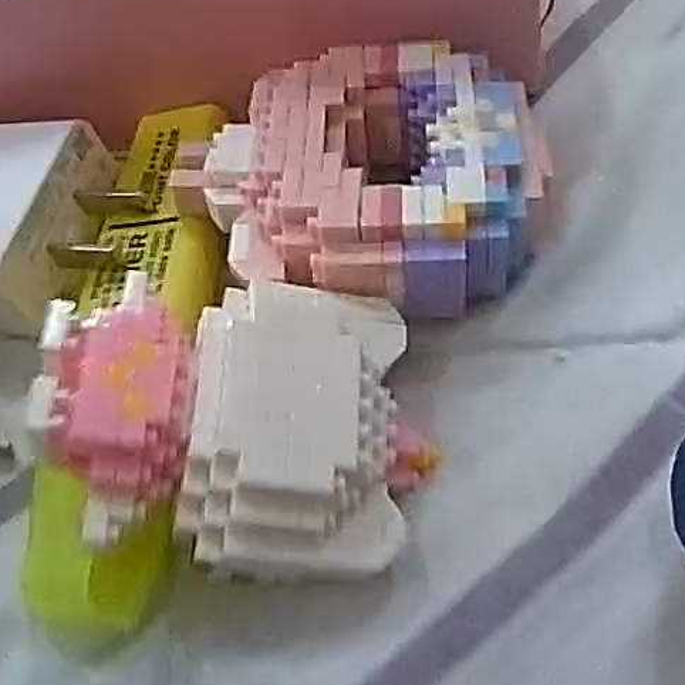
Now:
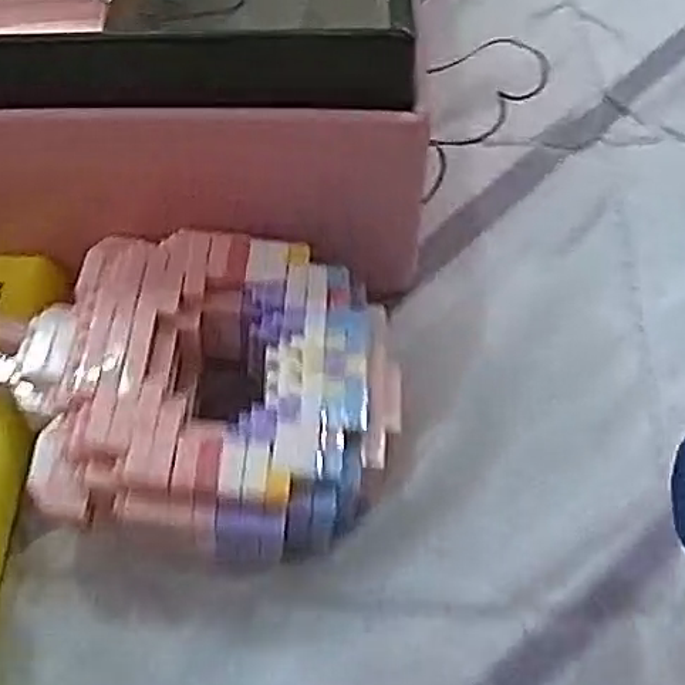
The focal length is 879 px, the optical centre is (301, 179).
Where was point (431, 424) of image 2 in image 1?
[579, 178]
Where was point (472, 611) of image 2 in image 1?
[647, 334]
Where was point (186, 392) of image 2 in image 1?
[361, 169]
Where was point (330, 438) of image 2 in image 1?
[495, 175]
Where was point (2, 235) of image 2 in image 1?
[174, 84]
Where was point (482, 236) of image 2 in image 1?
[596, 42]
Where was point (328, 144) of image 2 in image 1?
out of view
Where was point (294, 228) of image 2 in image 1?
[433, 29]
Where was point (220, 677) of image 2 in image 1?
[422, 426]
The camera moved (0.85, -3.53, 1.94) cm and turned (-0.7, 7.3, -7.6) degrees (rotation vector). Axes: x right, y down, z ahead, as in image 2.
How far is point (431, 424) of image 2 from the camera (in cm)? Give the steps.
Same point in image 1: (579, 178)
Lens distortion: too large to triangulate
Depth ~ 13.9 cm
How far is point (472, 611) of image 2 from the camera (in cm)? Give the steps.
Same point in image 1: (647, 334)
Lens distortion: too large to triangulate
Depth ~ 11.8 cm
